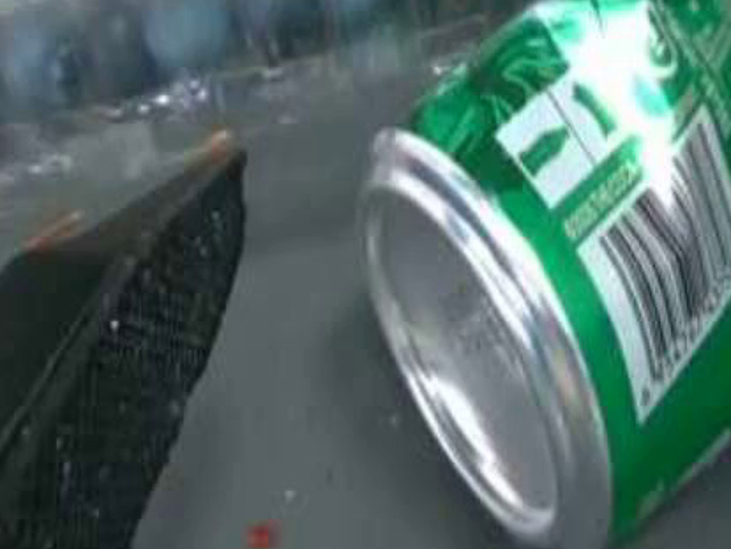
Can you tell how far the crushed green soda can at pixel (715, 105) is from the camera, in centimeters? Depth: 12.9 cm.
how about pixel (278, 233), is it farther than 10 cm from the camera Yes.
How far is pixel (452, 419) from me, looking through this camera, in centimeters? Roughly 15.5 cm.
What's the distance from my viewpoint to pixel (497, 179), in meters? Roughly 0.123 m from the viewpoint.
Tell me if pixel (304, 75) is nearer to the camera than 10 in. Yes.
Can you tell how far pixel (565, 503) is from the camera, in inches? About 5.1 in.
